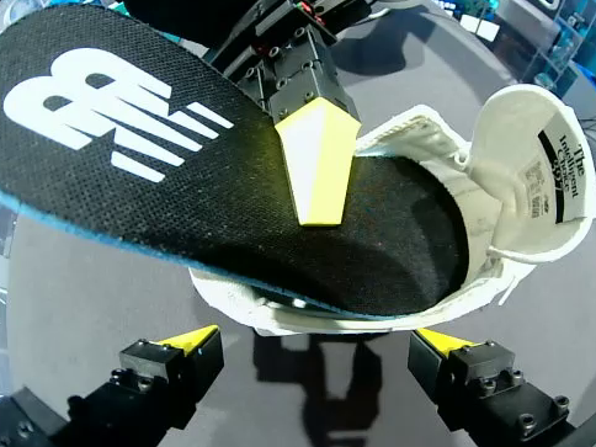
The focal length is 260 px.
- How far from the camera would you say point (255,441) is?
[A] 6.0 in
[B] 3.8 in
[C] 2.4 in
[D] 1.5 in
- A
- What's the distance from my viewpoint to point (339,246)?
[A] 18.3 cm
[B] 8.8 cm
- B
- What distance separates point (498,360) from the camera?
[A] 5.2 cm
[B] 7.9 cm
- A
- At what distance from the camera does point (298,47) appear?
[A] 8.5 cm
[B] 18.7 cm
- A
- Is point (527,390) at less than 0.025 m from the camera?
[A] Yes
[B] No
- B
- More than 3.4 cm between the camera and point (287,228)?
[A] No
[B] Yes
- B
